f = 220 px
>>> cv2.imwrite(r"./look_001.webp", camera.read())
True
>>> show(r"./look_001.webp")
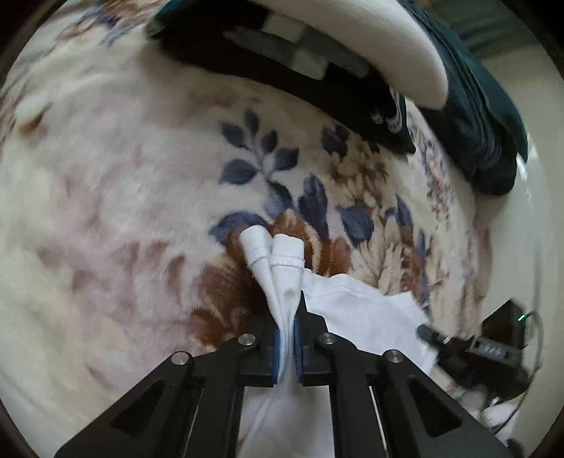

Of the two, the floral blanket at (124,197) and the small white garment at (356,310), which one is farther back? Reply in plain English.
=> the small white garment
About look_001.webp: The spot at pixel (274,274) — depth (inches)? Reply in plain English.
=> The depth is 4.2 inches.
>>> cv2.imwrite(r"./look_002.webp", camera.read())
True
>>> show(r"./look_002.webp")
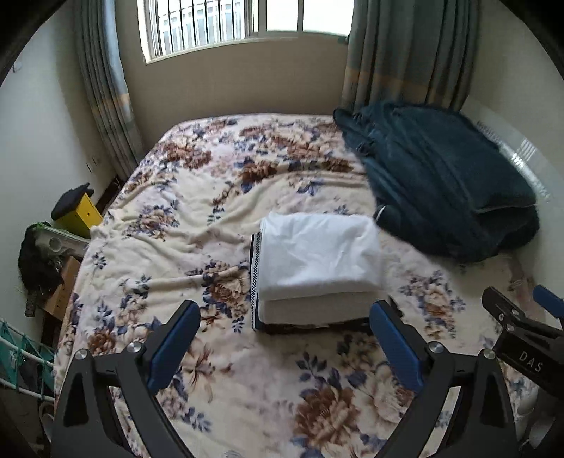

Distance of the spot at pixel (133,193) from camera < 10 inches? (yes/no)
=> No.
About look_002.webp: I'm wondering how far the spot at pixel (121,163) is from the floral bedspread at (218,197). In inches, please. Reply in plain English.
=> Somewhere around 54.3 inches.
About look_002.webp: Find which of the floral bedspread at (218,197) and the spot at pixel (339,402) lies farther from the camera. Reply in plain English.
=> Looks like the floral bedspread at (218,197).
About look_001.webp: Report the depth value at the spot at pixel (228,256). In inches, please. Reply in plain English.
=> Looks like 4.6 inches.
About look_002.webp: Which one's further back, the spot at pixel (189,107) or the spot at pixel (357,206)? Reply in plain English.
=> The spot at pixel (189,107) is deeper.
